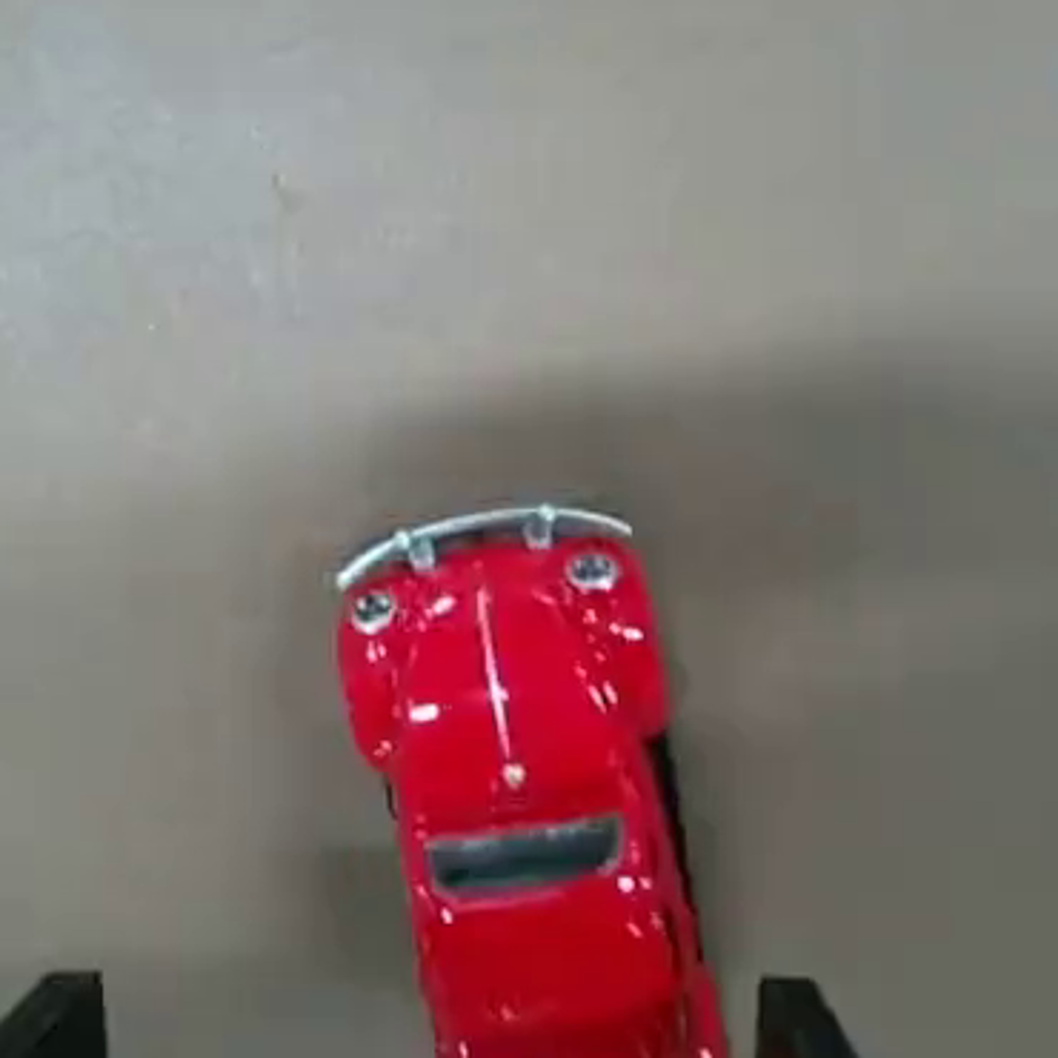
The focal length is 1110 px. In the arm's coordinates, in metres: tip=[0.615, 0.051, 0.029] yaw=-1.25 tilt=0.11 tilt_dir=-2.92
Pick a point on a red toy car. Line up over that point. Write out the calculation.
Red toy car: at (524, 850)
Where the gripper would land: (438, 993)
Gap right in the image ≈ 0.013 m
Gap up in the image ≈ 0.022 m
Image right, in the arm's axes = (cos(yaw), sin(yaw)) = (cos(-1.25), sin(-1.25)) = (0.315, -0.949)
Image up, in the arm's axes = (-sin(yaw), cos(yaw)) = (0.949, 0.315)
Move = gap right × image right + gap up × image up = 0.013 × (0.315, -0.949) + 0.022 × (0.949, 0.315) = (0.025, -0.005) m
New position = tip + move = (0.615, 0.051) + (0.025, -0.005) = (0.640, 0.046) m
Length of the move = √(0.025² + (-0.005)²) = 0.025 m
Already lined up (within 0.02 m)? 0.025 ≥ 0.02, so no
